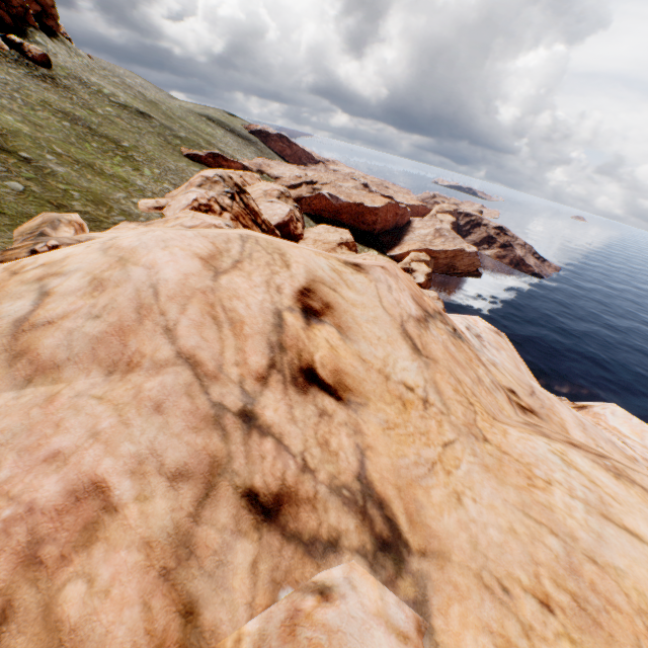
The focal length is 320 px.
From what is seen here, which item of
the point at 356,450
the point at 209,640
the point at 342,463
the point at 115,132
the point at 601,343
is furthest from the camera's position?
the point at 601,343

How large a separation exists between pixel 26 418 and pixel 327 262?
553 cm

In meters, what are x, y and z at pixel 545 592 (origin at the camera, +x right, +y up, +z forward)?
(2.45, -2.98, 3.59)

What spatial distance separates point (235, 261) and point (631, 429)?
1914 centimetres

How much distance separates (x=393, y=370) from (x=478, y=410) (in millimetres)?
2098

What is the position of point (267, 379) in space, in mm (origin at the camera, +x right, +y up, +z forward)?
(-745, -732, 4297)

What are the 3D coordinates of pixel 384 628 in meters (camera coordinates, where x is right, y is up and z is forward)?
(0.48, -2.45, 2.61)

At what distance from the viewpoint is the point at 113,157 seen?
45.1 m

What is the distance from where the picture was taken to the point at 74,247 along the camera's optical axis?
6.43m

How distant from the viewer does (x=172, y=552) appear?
8.66ft

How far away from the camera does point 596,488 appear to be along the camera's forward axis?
18.4 ft

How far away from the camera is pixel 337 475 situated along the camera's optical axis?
3.63 meters

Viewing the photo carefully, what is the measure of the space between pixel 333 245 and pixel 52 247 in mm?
43228

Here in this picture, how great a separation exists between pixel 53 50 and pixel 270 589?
295 feet

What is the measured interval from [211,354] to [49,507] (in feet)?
6.59

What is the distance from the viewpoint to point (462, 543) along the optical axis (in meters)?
3.71

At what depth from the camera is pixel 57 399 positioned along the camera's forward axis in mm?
3322

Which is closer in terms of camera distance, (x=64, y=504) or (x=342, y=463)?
(x=64, y=504)

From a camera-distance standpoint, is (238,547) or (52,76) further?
(52,76)

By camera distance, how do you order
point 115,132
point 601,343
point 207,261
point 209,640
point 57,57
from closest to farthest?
point 209,640
point 207,261
point 115,132
point 57,57
point 601,343

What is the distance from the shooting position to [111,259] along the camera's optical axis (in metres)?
4.57

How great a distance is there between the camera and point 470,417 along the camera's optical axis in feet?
19.9

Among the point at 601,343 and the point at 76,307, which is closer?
the point at 76,307
